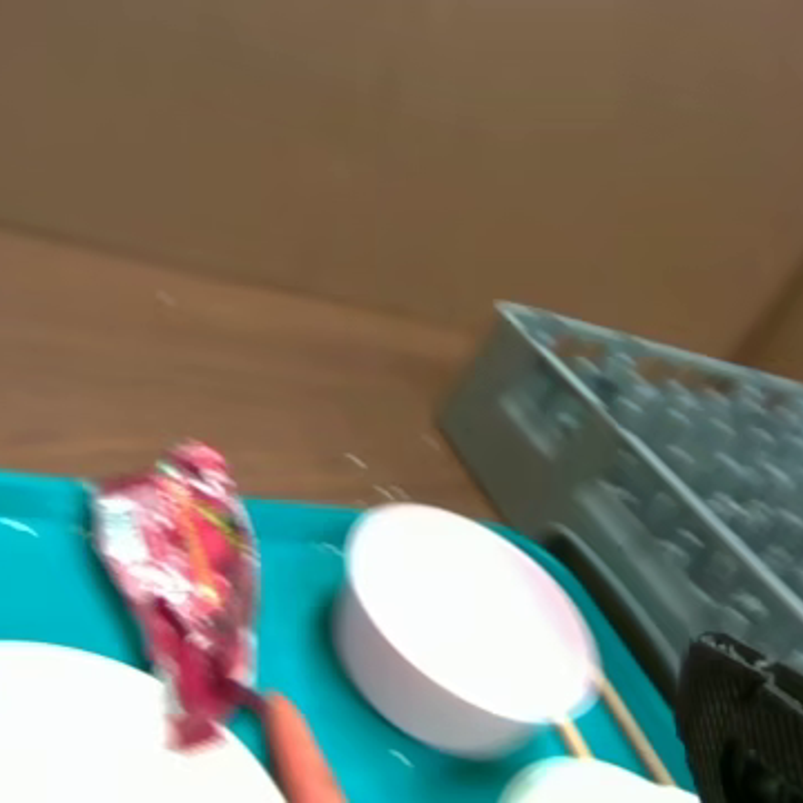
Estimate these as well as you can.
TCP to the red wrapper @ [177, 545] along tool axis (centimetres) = 19.0
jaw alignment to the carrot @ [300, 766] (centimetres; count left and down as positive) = 1.2, 15.8
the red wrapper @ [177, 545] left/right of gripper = left
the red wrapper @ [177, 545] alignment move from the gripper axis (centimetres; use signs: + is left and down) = 7.0, 12.6
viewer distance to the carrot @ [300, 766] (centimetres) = 25.9
